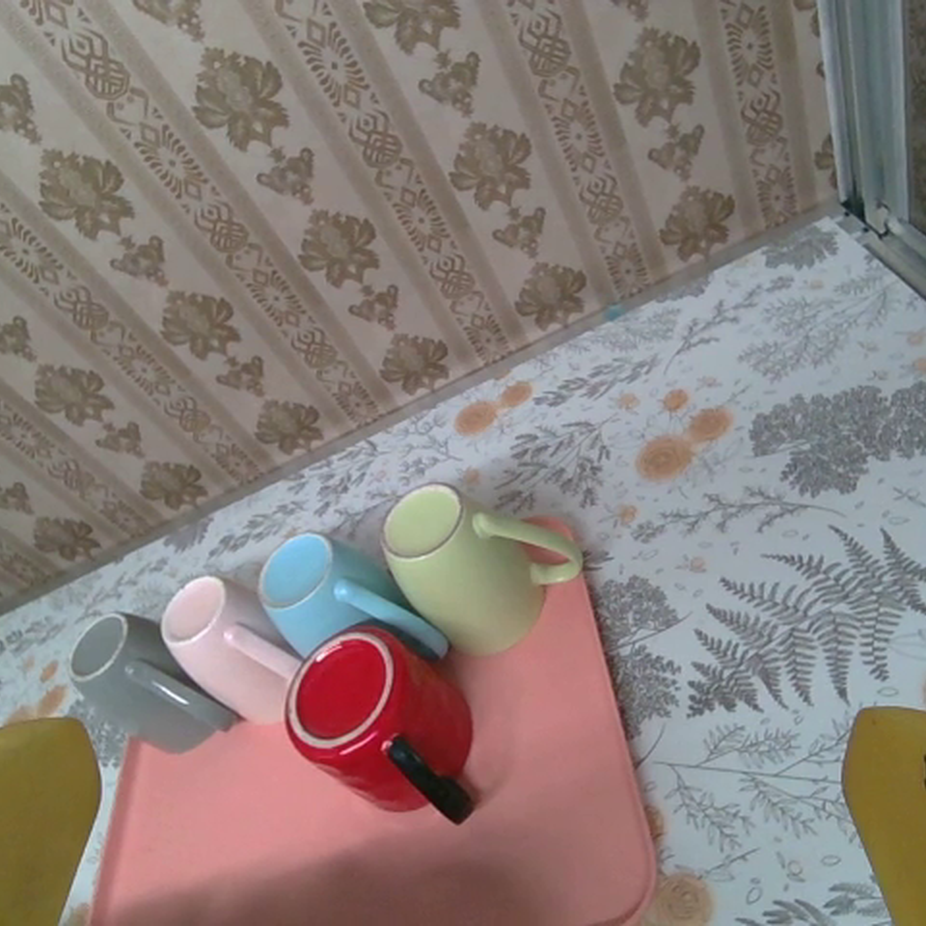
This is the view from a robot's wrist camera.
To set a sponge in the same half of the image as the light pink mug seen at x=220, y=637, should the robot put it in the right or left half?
left

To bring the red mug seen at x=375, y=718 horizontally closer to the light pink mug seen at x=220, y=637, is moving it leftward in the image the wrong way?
no

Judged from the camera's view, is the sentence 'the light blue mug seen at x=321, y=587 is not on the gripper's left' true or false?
false

